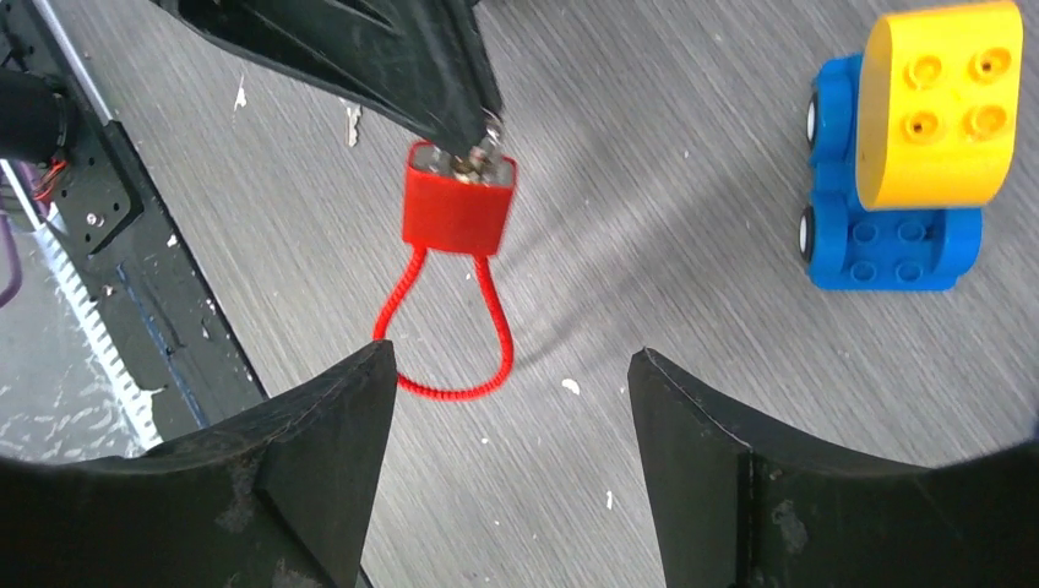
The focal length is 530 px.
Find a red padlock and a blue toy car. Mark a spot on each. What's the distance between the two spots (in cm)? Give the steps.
Red padlock: pixel (456, 208), depth ≈ 16.0 cm
Blue toy car: pixel (871, 250), depth ≈ 21.6 cm
Gap across the image ≈ 16.3 cm
Depth gap = 21.6 - 16.0 = 5.6 cm
Total distance = √(gap across the image² + depth gap²) = √(16.3² + 5.6²) = 17.2 cm
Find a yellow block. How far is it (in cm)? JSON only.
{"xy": [940, 85], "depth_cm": 15.8}
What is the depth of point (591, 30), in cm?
26.5
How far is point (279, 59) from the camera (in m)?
0.135
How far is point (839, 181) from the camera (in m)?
0.217
